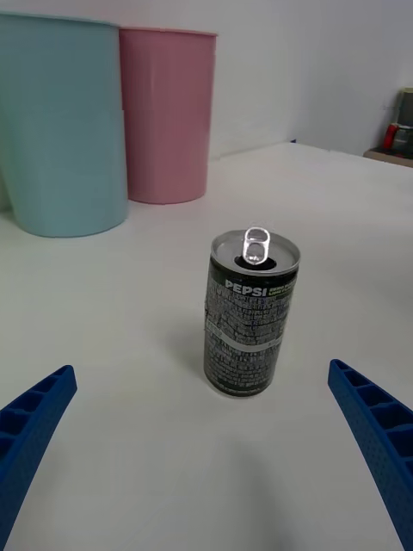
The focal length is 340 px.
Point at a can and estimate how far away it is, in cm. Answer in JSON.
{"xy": [249, 322], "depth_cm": 19.3}
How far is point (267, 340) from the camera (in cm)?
20.5
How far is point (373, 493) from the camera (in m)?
0.179
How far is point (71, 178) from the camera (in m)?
0.389
